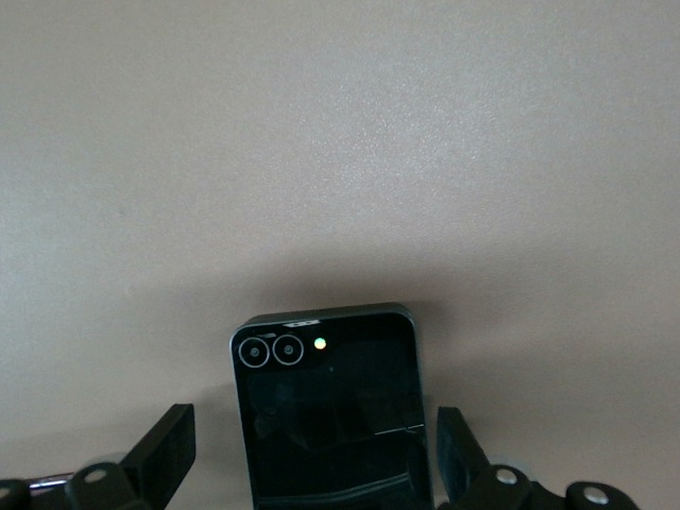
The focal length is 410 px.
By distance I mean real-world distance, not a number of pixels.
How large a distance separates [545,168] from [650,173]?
0.039 meters

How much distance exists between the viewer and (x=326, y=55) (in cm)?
15.8

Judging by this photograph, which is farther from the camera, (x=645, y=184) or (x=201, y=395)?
(x=201, y=395)

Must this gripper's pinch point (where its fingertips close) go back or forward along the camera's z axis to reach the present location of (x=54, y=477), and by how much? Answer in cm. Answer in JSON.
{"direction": "forward", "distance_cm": 2.0}

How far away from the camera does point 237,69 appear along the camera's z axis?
16.1 centimetres

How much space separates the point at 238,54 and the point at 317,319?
0.108 meters

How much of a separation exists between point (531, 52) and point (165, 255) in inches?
6.47

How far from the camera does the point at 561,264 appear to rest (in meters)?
0.160

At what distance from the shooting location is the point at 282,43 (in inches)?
6.26

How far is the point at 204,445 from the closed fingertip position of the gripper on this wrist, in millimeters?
56

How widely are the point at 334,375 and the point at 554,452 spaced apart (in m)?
0.097

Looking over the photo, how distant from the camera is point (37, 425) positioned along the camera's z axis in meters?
0.182

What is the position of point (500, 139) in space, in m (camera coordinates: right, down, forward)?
(0.060, -0.046, 0.157)

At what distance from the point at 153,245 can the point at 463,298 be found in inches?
5.07

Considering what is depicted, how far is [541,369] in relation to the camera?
0.164 meters

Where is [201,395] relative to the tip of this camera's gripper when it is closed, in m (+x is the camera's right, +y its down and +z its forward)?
(-0.051, -0.004, 0.012)

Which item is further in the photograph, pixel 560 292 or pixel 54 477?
pixel 54 477

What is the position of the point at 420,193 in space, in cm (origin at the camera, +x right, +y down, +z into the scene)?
(3.0, -2.6, 16.1)

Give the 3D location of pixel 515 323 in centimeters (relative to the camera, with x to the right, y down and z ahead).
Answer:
(6.9, 2.5, 16.3)

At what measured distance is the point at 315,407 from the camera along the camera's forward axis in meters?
0.158

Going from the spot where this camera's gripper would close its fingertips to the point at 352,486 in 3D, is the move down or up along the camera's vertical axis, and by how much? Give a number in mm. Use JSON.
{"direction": "down", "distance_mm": 26}

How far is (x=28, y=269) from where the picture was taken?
0.575ft

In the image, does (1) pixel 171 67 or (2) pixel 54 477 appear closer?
(1) pixel 171 67

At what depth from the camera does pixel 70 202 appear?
6.74 inches

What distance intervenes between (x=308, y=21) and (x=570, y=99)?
0.104m
